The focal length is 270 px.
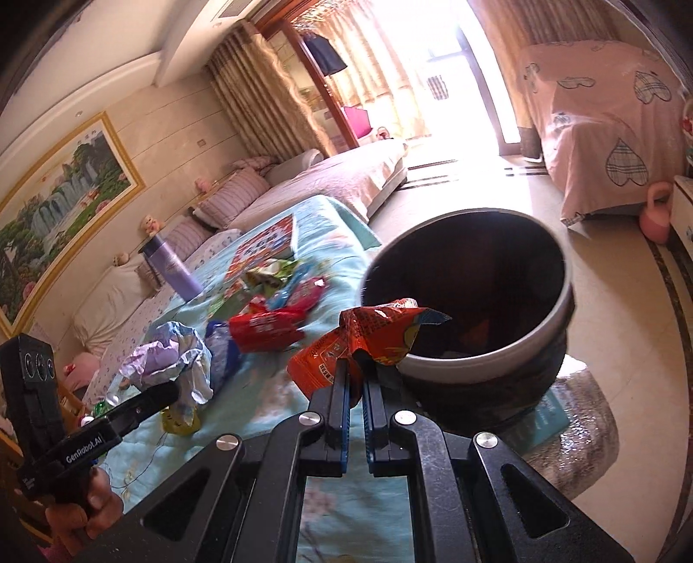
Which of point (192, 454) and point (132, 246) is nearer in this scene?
point (192, 454)

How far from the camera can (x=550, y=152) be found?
0.81 metres

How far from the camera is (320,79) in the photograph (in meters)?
1.84

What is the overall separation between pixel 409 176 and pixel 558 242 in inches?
84.21

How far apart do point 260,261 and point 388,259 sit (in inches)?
10.46

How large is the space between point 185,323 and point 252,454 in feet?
1.84

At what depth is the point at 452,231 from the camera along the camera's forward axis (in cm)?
29.3

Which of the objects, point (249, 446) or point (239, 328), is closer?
point (249, 446)

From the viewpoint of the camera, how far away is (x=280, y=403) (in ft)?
0.75

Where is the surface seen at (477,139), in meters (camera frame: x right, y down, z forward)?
(1.313, -1.652, 2.213)

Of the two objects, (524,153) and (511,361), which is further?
(524,153)

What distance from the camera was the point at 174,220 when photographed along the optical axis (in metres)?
2.06

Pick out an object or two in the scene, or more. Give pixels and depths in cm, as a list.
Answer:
- round dark trash bin [485,360]: 14.7 cm
- orange-red snack wrapper [373,338]: 10.5 cm
- sofa [329,178]: 142.4 cm

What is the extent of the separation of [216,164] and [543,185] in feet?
9.90

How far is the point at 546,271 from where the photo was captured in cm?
21.1

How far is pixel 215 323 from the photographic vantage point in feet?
1.00

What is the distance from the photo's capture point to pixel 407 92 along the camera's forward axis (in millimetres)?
2638

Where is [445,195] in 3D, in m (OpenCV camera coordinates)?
(0.590, -0.642, 1.532)
